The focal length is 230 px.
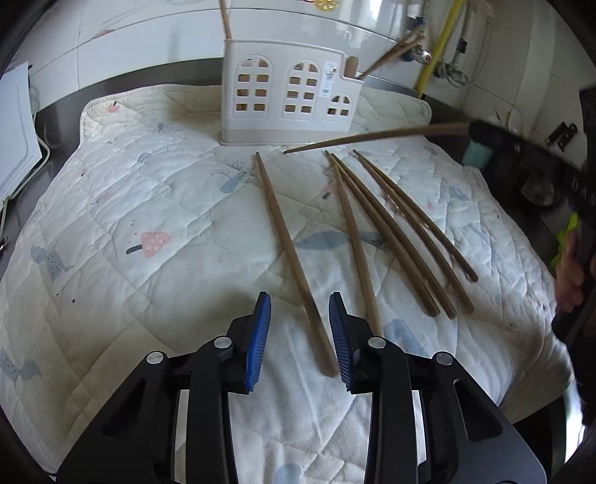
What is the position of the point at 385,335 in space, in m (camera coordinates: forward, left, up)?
(0.131, -0.054, -0.061)

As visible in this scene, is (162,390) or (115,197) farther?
(115,197)

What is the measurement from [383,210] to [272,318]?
0.149m

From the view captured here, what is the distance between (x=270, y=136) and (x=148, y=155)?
6.54 inches

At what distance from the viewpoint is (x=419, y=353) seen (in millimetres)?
123

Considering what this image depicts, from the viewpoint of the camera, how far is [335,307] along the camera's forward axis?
107mm

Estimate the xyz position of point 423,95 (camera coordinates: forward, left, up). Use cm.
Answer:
(42.5, -30.5, 36.0)

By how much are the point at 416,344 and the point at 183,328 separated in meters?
0.147

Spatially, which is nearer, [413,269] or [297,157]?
[413,269]

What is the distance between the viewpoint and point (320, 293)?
147 mm

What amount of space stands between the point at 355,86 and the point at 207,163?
0.224 meters

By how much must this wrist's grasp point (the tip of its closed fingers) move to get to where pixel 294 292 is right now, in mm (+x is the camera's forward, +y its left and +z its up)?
(14, 3, 2)

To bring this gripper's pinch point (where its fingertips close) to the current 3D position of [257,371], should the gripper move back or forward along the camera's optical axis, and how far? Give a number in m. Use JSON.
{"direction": "back", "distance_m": 0.052}

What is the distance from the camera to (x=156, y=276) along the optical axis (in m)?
0.132

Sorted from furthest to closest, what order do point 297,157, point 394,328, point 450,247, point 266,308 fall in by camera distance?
point 297,157
point 450,247
point 394,328
point 266,308

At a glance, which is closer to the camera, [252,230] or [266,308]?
[266,308]

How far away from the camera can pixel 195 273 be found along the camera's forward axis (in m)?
0.140

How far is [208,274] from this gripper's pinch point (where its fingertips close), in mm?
63

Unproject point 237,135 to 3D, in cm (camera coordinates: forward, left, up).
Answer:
(26.7, 8.2, 13.6)

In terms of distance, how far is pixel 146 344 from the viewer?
101mm

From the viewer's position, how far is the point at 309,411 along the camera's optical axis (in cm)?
9.5

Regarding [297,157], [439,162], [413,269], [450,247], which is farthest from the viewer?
[439,162]

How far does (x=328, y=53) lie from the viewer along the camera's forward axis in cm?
21.0

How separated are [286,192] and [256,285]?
0.104 meters

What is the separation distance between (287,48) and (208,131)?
0.560 feet

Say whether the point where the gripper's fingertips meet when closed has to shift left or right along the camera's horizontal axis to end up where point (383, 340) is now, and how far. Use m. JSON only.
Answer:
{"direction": "right", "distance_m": 0.032}

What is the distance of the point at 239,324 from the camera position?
0.090 m
